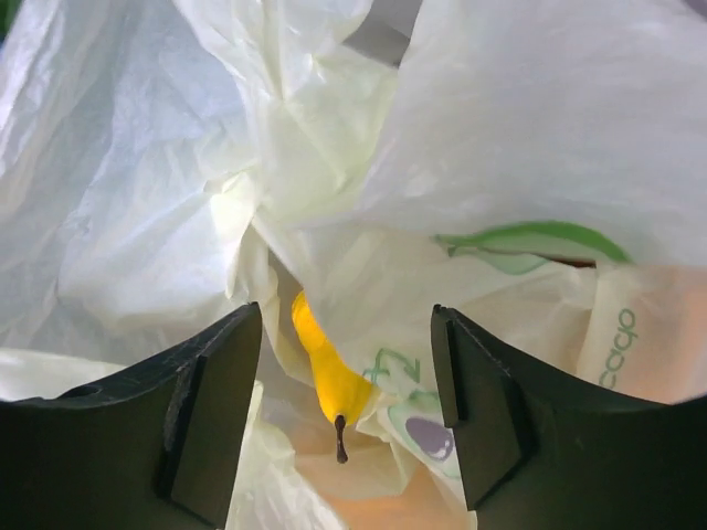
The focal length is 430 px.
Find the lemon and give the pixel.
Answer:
(326, 370)

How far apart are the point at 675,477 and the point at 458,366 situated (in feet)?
0.250

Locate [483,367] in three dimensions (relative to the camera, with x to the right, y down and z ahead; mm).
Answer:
(29, 23, 98)

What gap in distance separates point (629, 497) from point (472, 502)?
63mm

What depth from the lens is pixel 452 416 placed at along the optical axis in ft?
0.415

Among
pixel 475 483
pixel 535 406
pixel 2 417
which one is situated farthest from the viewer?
pixel 475 483

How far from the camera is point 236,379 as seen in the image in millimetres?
120

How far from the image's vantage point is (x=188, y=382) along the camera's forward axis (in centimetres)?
8.8

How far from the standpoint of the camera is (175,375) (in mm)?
83

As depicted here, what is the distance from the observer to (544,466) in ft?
0.219

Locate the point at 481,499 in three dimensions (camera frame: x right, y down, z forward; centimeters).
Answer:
(2.9, 5.4, 9.9)

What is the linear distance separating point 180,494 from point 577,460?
7.1 cm

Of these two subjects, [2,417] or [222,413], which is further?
[222,413]

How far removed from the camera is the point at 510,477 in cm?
8.1

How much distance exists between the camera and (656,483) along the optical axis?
4.7 centimetres

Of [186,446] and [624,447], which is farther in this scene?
[186,446]

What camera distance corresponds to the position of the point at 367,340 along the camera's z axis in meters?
0.171

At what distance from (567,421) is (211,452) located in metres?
0.079
